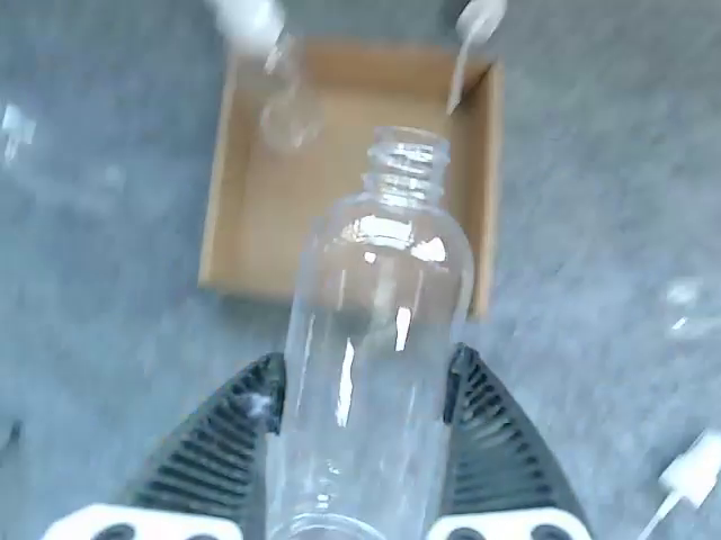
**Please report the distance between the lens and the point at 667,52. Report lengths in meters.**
0.340 meters.

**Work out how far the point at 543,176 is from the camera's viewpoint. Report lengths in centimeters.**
32.4 centimeters.

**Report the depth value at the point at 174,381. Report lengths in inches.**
11.8 inches.

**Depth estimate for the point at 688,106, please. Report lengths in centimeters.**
33.3 centimeters.

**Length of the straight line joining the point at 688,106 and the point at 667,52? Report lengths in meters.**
0.040 meters.

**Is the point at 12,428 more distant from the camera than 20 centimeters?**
Yes.

